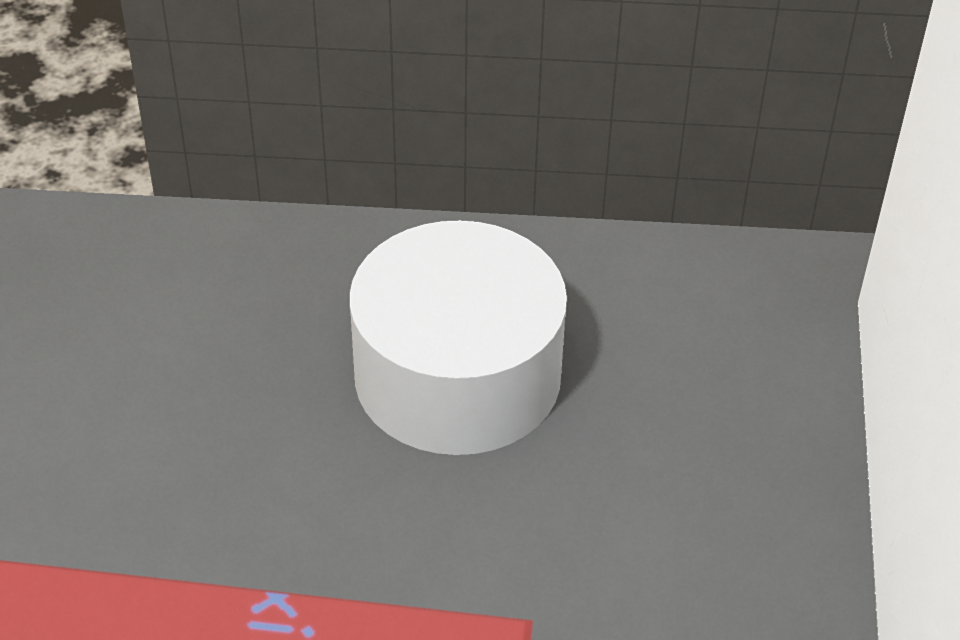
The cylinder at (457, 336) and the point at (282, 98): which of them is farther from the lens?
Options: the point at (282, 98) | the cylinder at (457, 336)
the point at (282, 98)
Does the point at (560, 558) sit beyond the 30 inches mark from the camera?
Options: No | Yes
No
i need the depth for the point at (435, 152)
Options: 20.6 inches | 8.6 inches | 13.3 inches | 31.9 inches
31.9 inches
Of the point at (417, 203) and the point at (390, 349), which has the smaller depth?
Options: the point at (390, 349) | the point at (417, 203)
the point at (390, 349)
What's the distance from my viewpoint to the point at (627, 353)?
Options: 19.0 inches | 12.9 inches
12.9 inches
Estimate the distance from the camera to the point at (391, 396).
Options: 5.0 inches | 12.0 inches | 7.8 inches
12.0 inches
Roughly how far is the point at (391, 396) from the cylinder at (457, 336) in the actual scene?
0.6 inches
